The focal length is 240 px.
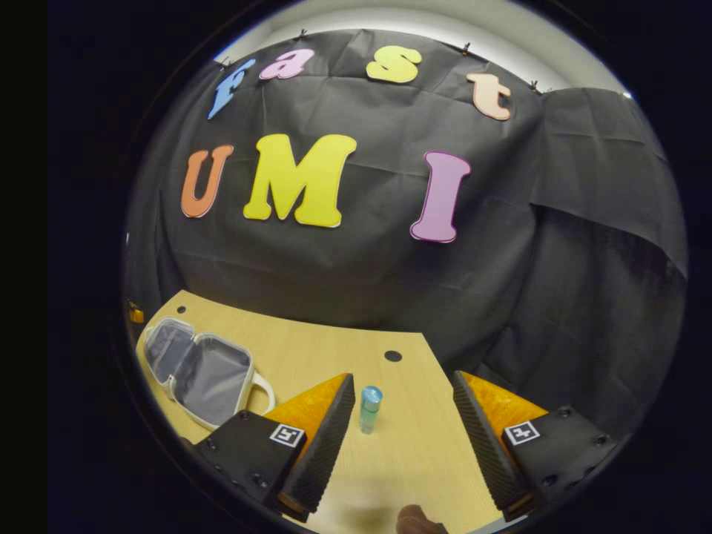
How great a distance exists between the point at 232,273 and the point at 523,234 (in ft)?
3.527

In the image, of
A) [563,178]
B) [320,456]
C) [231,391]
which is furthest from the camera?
[563,178]

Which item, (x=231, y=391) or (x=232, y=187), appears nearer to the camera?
(x=231, y=391)

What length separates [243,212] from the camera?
0.712 metres

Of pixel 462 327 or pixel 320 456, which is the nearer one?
pixel 320 456

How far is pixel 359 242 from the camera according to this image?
75.4cm

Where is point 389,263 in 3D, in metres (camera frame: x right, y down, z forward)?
(0.109, -0.014, 0.783)

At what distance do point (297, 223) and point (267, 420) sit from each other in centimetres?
71.8

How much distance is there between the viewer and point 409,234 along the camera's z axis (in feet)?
2.487

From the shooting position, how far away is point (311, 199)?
0.718 m

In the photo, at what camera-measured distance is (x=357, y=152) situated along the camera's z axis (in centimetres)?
68.3

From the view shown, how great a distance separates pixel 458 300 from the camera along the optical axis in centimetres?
84.2

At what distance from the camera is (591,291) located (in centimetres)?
52.6

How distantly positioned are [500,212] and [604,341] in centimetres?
65.7

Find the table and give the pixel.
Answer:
(344, 356)

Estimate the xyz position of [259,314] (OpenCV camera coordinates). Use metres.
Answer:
(-0.349, 0.179, 0.800)

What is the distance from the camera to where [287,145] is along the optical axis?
0.671 m

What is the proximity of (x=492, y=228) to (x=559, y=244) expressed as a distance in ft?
0.916

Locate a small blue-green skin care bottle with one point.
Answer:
(369, 409)
